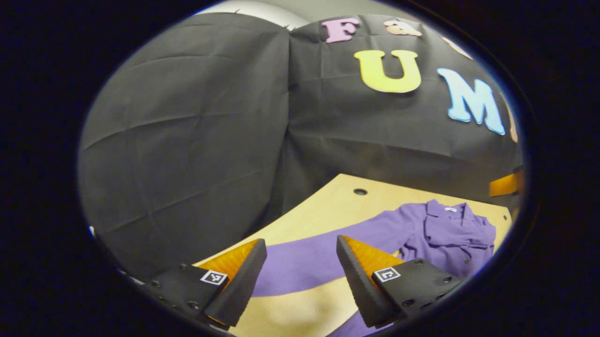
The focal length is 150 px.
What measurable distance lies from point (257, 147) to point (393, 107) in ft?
2.499

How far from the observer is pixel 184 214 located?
54.2 centimetres

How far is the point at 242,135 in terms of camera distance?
2.459 ft

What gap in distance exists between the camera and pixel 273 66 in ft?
2.502

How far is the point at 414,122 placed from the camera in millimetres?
483

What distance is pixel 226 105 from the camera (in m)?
0.635

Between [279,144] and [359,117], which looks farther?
[279,144]

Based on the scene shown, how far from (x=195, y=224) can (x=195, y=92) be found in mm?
746

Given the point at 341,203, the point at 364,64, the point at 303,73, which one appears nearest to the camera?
the point at 341,203

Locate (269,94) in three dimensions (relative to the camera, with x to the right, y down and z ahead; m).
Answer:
(-0.194, -0.550, 0.813)

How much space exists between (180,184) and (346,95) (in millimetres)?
960

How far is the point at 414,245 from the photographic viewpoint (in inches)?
8.48

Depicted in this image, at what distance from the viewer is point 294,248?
282mm

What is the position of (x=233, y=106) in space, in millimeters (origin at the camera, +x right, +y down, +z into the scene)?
(-350, -391, 665)

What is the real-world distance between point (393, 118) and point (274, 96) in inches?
28.29

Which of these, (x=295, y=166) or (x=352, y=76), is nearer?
(x=352, y=76)

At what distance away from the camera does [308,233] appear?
334 mm

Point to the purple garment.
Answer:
[445, 229]

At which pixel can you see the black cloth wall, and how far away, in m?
(187, 140), 0.527 m
